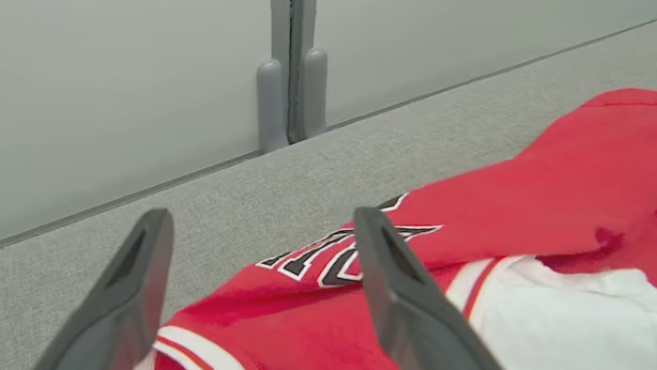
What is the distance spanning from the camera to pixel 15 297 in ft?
0.825

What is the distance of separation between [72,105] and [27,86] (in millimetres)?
54

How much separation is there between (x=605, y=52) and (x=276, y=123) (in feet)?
1.354

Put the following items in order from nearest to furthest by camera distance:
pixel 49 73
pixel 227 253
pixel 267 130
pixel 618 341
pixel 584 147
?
pixel 618 341, pixel 227 253, pixel 584 147, pixel 49 73, pixel 267 130

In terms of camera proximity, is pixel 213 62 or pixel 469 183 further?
pixel 213 62

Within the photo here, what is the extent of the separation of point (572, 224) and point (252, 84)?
46.0 centimetres

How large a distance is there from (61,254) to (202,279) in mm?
96

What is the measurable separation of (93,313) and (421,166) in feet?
0.914

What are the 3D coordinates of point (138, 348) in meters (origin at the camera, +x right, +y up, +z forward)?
(-0.033, -0.028, 0.078)

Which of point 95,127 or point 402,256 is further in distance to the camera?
point 95,127

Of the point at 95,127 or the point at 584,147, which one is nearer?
the point at 584,147

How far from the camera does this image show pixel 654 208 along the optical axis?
0.957 feet

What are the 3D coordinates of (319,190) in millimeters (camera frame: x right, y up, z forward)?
(-6, -4, 313)

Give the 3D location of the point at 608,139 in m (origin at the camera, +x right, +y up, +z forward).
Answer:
(0.175, 0.029, 0.309)

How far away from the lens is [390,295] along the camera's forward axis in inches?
3.22

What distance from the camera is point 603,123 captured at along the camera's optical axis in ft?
1.082

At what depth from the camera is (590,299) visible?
0.210m

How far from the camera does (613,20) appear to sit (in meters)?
0.984

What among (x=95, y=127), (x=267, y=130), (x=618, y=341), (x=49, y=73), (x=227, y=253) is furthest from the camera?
(x=267, y=130)

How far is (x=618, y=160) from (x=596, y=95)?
4.76 inches

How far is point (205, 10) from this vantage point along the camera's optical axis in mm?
503

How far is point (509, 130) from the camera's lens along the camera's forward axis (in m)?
0.358

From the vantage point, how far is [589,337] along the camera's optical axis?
20.5 centimetres
